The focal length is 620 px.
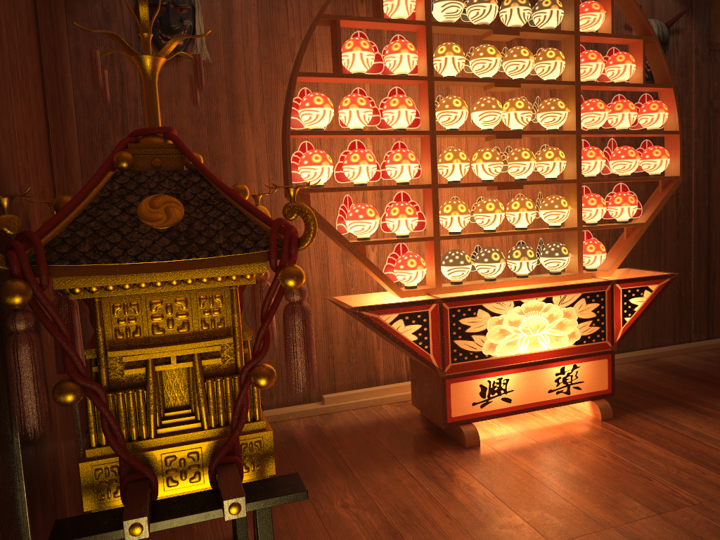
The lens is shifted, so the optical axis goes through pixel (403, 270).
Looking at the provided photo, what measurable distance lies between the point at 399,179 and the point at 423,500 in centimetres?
126

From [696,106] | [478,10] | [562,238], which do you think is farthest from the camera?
[696,106]

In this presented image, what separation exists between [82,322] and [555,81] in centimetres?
220

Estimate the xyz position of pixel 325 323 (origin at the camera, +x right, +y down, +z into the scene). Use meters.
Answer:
(-0.39, 0.27, 3.14)

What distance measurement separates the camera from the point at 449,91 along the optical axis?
3276 mm

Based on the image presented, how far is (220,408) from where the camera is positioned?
1.34 m

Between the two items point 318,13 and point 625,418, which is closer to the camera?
point 318,13

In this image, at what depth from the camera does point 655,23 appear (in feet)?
11.9

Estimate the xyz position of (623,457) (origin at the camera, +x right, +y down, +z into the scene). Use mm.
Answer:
(847, 722, 2395)

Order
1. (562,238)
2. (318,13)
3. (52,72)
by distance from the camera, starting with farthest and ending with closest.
(562,238) > (318,13) > (52,72)

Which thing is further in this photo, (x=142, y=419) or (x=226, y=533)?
(x=226, y=533)

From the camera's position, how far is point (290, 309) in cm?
127

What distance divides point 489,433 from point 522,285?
0.67 metres

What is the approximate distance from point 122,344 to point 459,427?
1619 millimetres

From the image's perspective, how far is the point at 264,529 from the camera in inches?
48.2

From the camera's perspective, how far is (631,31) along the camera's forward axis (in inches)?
144

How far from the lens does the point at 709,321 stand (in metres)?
4.08

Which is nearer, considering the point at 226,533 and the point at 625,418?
the point at 226,533

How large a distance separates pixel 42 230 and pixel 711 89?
3.96 metres

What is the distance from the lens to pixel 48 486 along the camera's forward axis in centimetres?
151

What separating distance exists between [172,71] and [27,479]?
2019 mm

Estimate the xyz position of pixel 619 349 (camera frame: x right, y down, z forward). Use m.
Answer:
(1.33, 0.49, 3.83)

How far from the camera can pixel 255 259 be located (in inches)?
49.9
